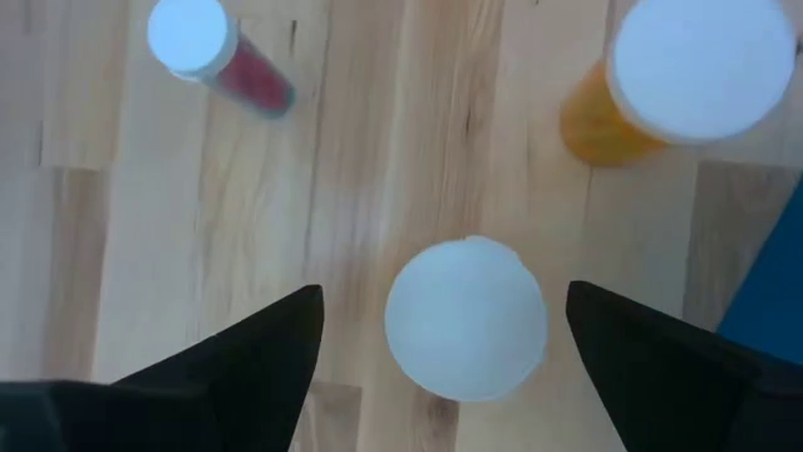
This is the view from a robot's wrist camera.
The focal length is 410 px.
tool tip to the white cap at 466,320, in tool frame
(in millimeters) right: 7 / down: 6 / back: 0
